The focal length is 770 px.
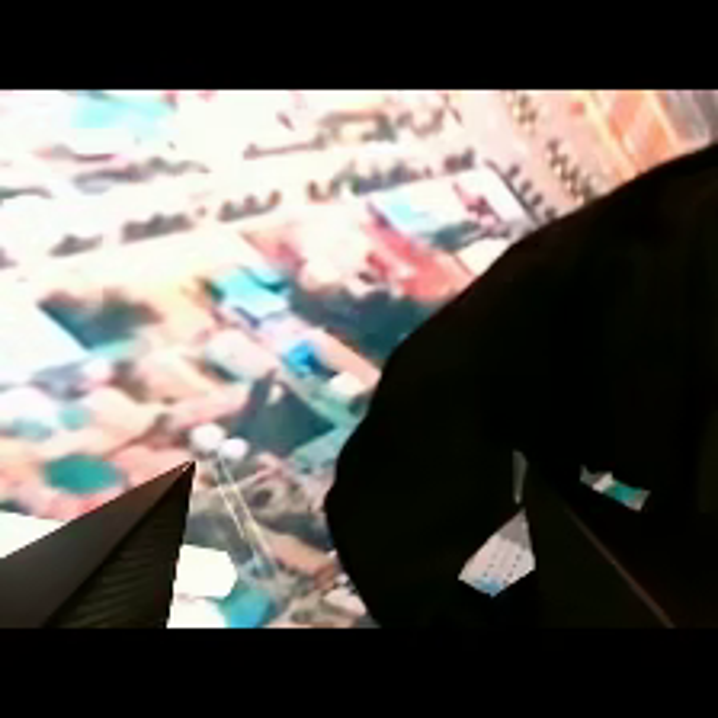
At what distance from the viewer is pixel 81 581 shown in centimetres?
8.0

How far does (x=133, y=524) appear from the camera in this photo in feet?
0.308

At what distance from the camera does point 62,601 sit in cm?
7.6
